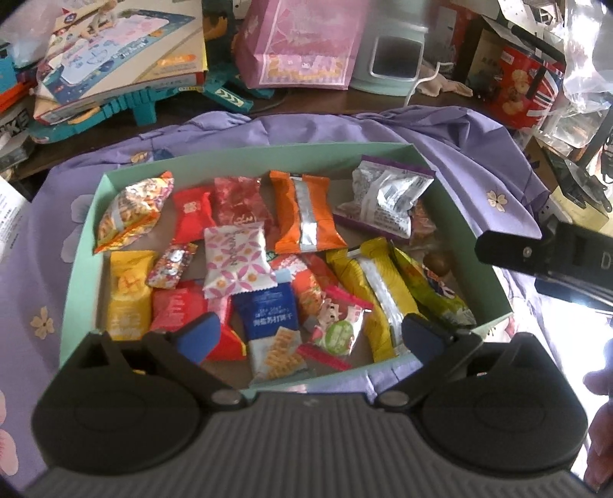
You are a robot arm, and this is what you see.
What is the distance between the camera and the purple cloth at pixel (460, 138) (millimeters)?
Its depth is about 446 mm.
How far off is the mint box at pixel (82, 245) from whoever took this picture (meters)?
0.203 m from the camera.
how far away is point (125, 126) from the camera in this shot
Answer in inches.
Roughly 15.4 in.
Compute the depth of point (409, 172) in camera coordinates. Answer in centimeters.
29.6 cm from the camera.
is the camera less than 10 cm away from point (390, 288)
No.
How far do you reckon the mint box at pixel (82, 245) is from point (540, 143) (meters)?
Approximately 0.834 m.
